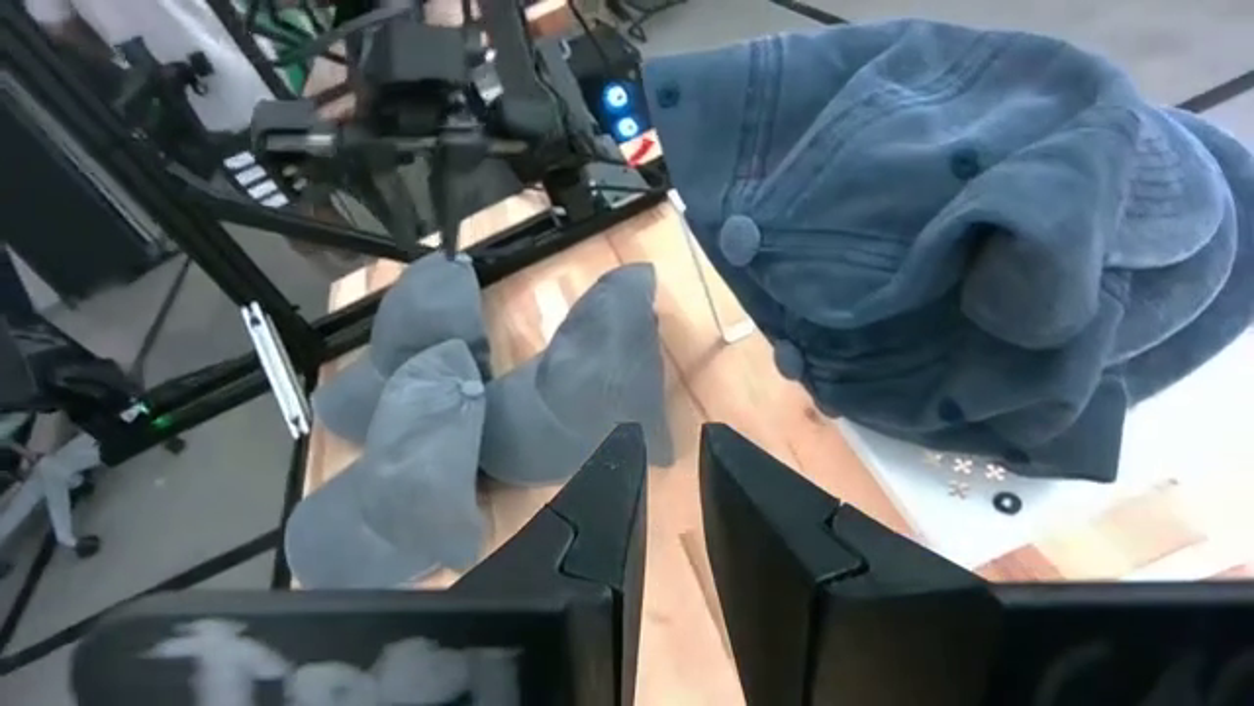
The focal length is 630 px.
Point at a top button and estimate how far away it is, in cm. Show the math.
Pixel: (737, 236)
Edges: (723, 256), (756, 223)
Size in pixels = sqrt((756 - 723)**2 + (256 - 223)**2) = 47 px
True size ~ 1.6 cm
Depth = focal length * true size / size in pixels = 630 * 1.6 / 47 = 21.4 cm
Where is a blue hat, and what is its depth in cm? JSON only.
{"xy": [968, 222], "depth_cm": 15.2}
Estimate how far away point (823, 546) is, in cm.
6.5
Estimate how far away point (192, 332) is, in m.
3.06
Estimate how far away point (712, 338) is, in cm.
57.6
